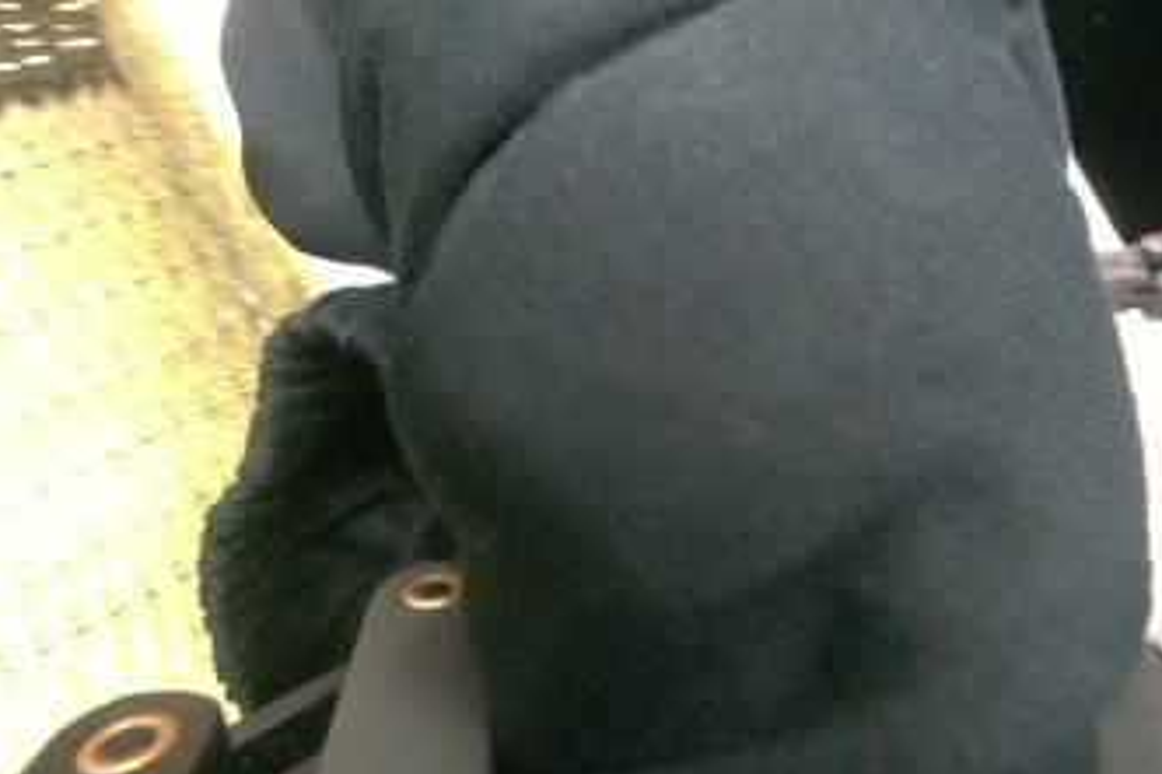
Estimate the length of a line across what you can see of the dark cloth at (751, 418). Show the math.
True size ≈ 6.2 cm
Edge pixels: (390, 418), (1132, 418)
Size in pixels = 1132 - 390 = 742 px
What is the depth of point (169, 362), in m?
0.264
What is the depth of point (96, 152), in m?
0.266
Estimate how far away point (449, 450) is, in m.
0.066
